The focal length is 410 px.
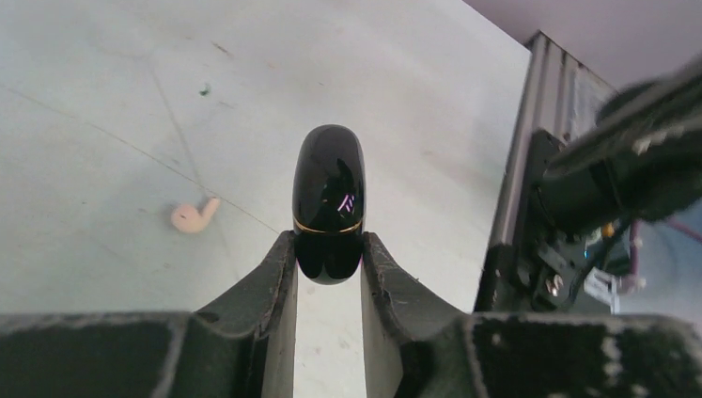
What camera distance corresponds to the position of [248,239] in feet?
0.824

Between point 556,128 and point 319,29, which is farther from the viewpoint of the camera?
point 556,128

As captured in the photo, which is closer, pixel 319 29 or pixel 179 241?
pixel 179 241

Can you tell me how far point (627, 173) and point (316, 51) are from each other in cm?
26.3

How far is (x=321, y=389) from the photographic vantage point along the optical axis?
0.752 feet

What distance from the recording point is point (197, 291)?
0.224m

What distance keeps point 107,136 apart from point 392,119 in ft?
0.729

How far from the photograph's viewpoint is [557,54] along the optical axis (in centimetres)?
56.3

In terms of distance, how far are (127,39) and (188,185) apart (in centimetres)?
12.3

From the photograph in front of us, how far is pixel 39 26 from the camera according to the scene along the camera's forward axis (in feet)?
0.837

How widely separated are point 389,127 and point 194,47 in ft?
0.558

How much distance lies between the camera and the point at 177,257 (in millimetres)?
227

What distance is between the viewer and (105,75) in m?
0.260

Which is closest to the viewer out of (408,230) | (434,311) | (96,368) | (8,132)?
(96,368)

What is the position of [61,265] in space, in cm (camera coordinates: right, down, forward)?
(-14.8, 3.4, 20.1)

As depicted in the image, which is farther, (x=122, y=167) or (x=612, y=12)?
(x=612, y=12)

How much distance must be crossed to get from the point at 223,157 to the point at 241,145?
18mm

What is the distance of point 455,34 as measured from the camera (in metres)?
0.475

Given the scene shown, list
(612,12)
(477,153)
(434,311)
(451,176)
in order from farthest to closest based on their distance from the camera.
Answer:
(612,12) > (477,153) > (451,176) > (434,311)

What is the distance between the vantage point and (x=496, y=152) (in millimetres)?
403

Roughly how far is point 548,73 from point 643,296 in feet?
0.946

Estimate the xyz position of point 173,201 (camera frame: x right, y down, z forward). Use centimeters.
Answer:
(-10.8, 0.2, 24.1)

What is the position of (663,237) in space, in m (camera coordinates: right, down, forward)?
(0.350, 0.043, 0.458)
